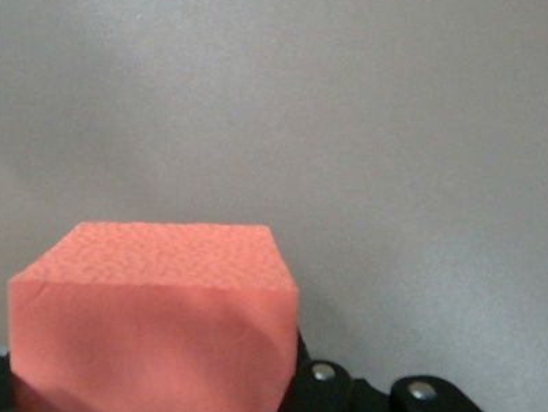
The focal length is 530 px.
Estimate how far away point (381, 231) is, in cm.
29.5
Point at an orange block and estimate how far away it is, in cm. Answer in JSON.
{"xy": [153, 330], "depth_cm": 10.9}
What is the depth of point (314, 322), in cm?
29.8
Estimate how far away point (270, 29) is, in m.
0.297
